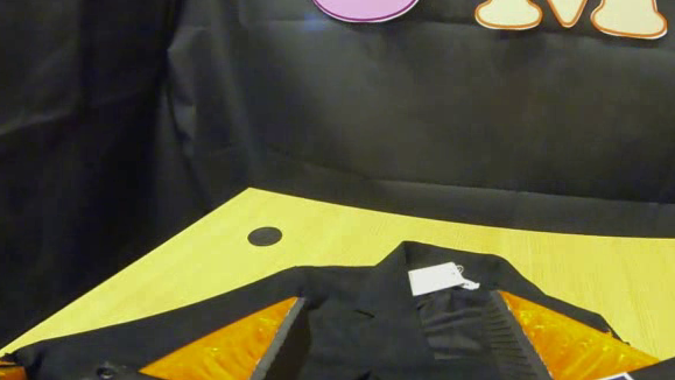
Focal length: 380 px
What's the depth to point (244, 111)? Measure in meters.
Roughly 0.879 m from the viewpoint.
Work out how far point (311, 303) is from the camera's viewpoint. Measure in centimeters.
The camera is 41.2 cm from point (311, 303).
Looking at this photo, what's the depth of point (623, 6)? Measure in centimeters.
That's 45.0 cm.
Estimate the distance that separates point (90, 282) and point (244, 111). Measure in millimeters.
Looks like 617 mm.
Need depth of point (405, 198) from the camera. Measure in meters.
Depth: 0.806 m.
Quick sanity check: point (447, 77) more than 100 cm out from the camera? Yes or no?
No.
